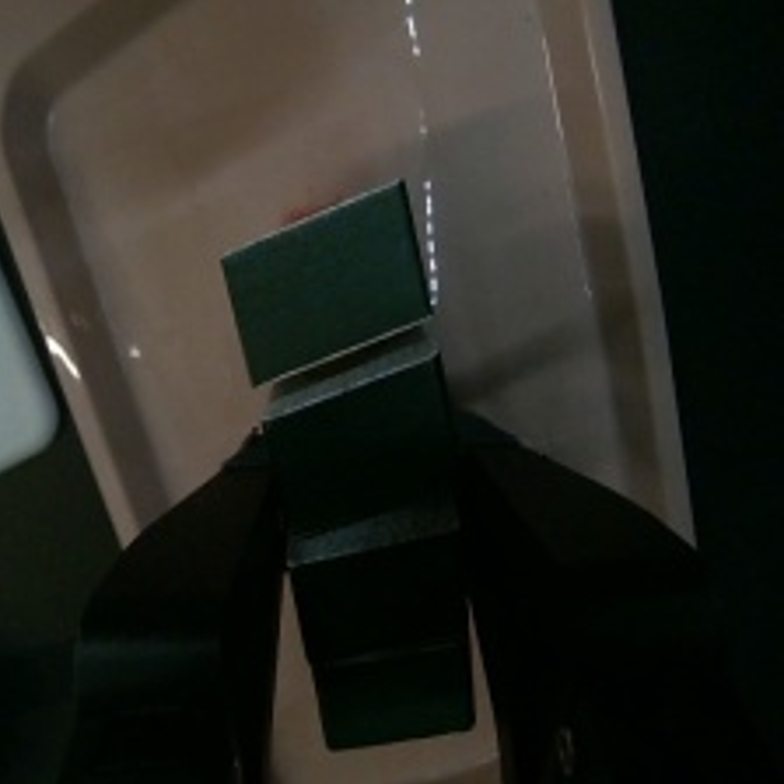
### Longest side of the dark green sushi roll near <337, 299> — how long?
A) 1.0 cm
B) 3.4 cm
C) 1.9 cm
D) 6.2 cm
B

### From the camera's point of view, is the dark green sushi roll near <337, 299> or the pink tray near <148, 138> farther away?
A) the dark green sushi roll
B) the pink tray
B

